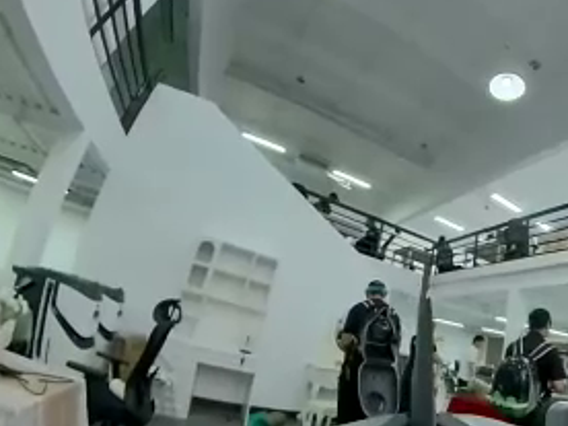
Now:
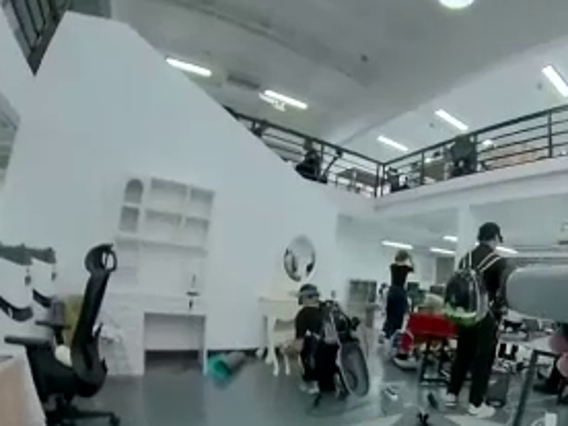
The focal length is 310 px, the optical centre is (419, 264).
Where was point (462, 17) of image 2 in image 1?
[513, 107]
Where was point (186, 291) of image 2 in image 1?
[239, 348]
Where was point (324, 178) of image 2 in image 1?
[381, 254]
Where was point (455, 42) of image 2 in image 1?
[509, 129]
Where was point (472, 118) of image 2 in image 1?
[526, 202]
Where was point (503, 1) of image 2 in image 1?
[552, 91]
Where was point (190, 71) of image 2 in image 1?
[265, 146]
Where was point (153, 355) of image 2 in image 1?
[199, 402]
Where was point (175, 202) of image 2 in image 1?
[242, 266]
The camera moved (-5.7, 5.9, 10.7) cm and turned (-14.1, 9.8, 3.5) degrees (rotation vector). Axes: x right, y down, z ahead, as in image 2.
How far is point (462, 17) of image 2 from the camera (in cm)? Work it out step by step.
Same point in image 1: (513, 107)
Lens distortion: too large to triangulate
Depth by eye ~ 576.2 cm
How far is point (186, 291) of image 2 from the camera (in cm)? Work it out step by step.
Same point in image 1: (239, 348)
Lens distortion: too large to triangulate
Depth by eye ~ 337.8 cm
